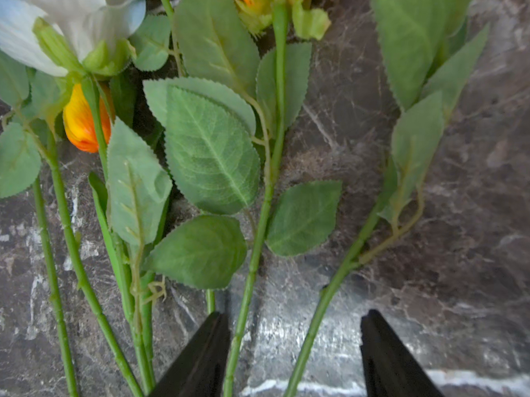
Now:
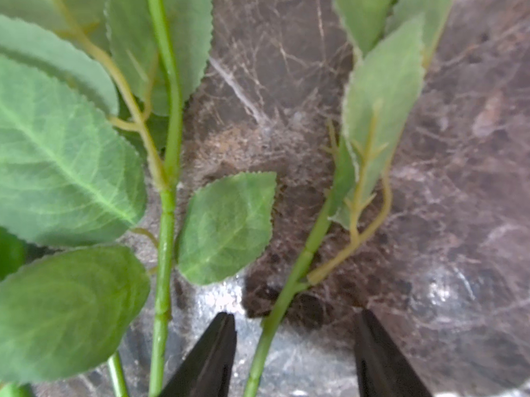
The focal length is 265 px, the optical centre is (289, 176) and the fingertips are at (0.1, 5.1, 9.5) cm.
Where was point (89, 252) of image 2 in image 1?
[220, 218]
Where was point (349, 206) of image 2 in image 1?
[392, 205]
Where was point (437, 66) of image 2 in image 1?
[460, 118]
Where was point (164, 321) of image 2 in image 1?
[251, 281]
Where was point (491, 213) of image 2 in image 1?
[501, 224]
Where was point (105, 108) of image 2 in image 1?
[249, 131]
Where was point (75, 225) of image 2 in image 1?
[217, 199]
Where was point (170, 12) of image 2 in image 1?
[285, 77]
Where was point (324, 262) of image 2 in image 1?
[371, 249]
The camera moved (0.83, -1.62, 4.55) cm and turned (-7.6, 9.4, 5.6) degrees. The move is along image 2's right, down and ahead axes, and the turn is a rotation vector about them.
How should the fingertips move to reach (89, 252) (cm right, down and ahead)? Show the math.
Match in image 1: (220, 218)
Lens distortion: small
With the camera's turn undone = (220, 218) rotated by (7.6, -9.4, -5.6) degrees = (175, 193)
Disparity in x = 175 - 89 = 86 px
Pixels from centre = 175 - 289 = -114 px
Depth = (focal length × move right - pixels from centre × move ahead) / disparity = (265 × 0.83 - (-114) × 4.55) / 86 = (219.95 - (-518.7)) / 86 = 738.65 / 86 = 8.6 cm
Right of the camera ≈ -6.5 cm
Down from the camera ≈ 2.3 cm
From the fingertips = (right, down, depth) - fingertips = (-6.5, 2.3, 8.6) - (0.1, 5.1, 9.5) = (-6.6, -2.8, -0.9) cm
Between the fingers? no
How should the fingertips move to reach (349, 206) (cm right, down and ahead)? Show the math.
Match in image 1: (392, 205)
Lens distortion: small
With the camera's turn undone = (392, 205) rotated by (7.6, -9.4, -5.6) degrees = (345, 162)
Disparity in y = 162 - 206 = -44 px
Pixels from centre = 162 - 176 = -14 px
Depth = (focal length × move down - pixels from centre × move ahead) / disparity = (265 × (-1.62) - (-14) × 4.55) / (-44) = (-429.3 - (-63.7)) / (-44) = -365.6 / (-44) = 8.3 cm
Right of the camera = (x - centre x) × depth / focal length = (349 - 289) × 8.3 / 265 = 1.9 cm
Down from the camera = (y - centre y) × depth / focal length = (206 - 176) × 8.3 / 265 = 0.9 cm
From the fingertips = (right, down, depth) - fingertips = (1.9, 0.9, 8.3) - (0.1, 5.1, 9.5) = (1.8, -4.2, -1.2) cm
Between the fingers? no
